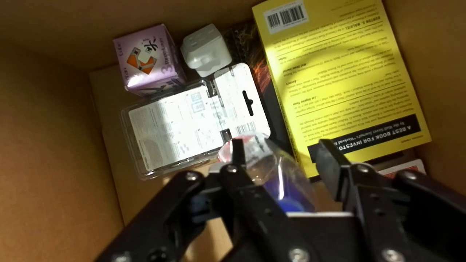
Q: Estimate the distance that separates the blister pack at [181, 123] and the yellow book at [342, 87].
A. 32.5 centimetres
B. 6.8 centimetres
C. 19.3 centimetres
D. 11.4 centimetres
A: C.
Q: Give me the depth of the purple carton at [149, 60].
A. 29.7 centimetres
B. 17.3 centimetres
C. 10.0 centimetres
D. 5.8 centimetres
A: A.
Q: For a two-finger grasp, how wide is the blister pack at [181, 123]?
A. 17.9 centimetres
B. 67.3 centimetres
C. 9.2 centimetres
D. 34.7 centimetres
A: C.
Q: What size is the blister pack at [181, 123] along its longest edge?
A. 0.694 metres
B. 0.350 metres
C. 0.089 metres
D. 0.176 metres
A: D.
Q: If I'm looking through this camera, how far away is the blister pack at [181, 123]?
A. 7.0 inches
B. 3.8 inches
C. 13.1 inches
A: C.
